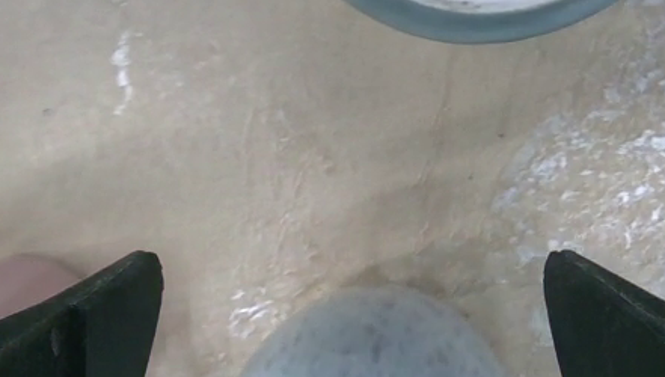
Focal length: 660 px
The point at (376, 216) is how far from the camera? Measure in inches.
Roughly 9.5 inches.

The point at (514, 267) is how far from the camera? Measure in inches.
Roughly 9.3 inches.

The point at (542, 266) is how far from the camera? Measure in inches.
Roughly 9.3 inches.

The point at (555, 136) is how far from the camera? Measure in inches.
Roughly 8.9 inches.

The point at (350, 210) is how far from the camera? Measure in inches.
Roughly 9.5 inches.

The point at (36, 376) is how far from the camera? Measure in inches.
Roughly 3.7 inches.

